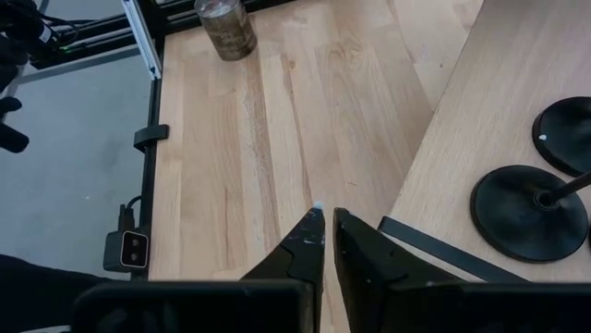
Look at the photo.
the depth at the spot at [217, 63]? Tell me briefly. It's 53.5 cm away.
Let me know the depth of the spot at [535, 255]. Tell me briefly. Approximately 19.1 cm.
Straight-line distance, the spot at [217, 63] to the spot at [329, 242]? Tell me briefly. Close to 37.2 cm.
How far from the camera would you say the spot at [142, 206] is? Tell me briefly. The depth is 43.9 cm.
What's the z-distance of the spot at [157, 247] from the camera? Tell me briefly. The depth is 40.9 cm.
